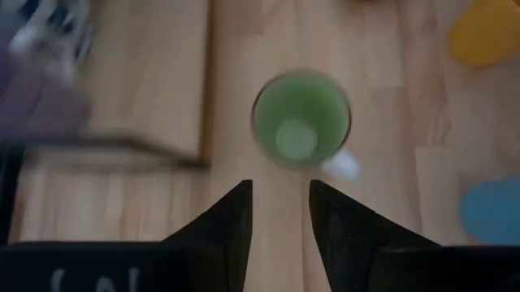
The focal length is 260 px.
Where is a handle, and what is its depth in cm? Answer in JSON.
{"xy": [342, 165], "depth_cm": 32.1}
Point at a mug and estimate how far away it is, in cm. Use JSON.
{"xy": [484, 33], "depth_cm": 27.9}
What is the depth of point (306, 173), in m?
0.322
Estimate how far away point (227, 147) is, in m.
0.338
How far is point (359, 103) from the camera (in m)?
0.332
